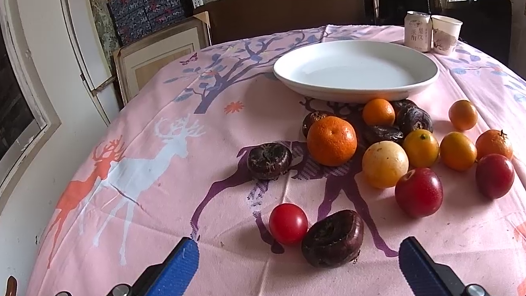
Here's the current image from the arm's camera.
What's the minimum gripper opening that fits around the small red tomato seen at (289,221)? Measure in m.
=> Roughly 0.03 m.
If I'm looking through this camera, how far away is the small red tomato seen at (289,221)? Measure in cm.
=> Roughly 17 cm.
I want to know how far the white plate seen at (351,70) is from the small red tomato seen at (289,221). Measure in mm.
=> Roughly 312 mm.
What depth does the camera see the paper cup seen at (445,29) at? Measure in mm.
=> Roughly 387 mm.
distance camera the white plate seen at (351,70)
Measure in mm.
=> Roughly 382 mm.
